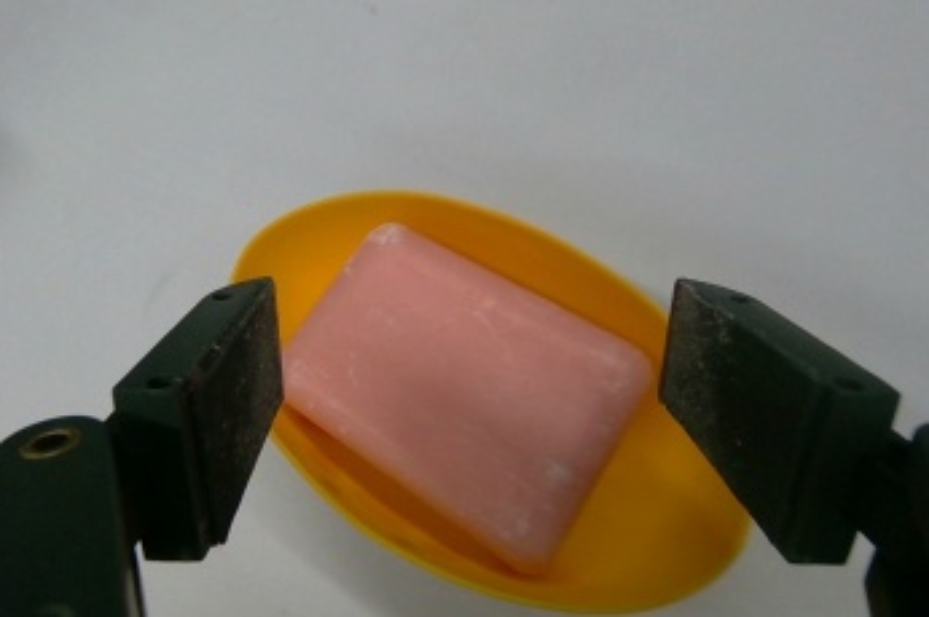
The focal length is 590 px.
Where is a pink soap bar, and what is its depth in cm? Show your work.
Position in the image: (468, 384)
Edges: (318, 309), (599, 471)
Span in pixels = sqrt((599 - 318)^2 + (471 - 309)^2) = 324 px
True span: about 7.2 cm
Distance = focal length * true span / span in pixels = 590 * 7.2 / 324 = 13.1 cm
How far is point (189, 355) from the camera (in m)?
0.08
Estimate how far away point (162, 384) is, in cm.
7.1
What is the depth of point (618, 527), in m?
0.12
